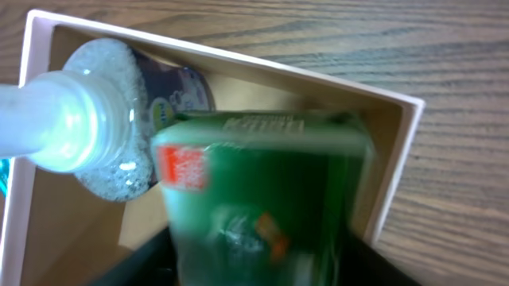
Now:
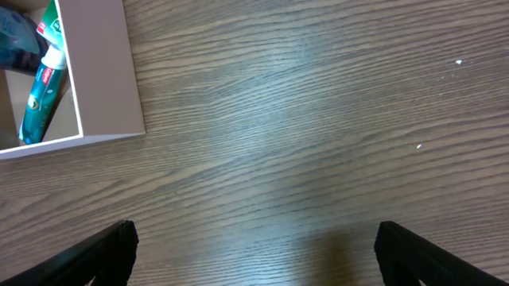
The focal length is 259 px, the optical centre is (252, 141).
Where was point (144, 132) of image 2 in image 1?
out of view
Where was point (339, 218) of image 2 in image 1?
out of view
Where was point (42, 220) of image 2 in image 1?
out of view
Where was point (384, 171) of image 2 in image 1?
out of view
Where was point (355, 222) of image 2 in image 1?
out of view
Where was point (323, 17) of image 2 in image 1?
out of view
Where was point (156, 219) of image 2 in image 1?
out of view
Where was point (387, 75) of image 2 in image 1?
out of view
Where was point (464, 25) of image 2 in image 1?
out of view
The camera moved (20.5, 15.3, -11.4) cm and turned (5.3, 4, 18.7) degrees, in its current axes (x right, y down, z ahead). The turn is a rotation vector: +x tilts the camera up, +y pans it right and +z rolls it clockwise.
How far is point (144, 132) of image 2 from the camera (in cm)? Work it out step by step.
Match in image 1: out of view, so can't triangulate
Depth by eye ≈ 31.6 cm
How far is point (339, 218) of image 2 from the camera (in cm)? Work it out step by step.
Match in image 1: out of view, so can't triangulate
Depth by eye ≈ 29.5 cm
